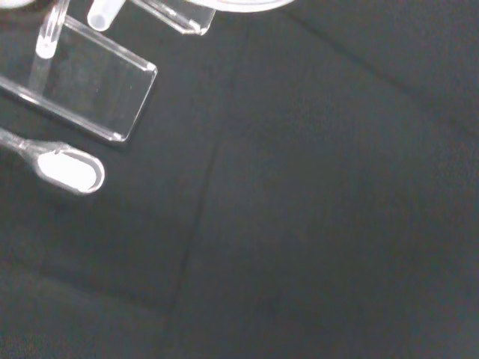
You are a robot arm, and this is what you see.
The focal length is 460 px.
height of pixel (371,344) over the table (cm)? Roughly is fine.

0 cm

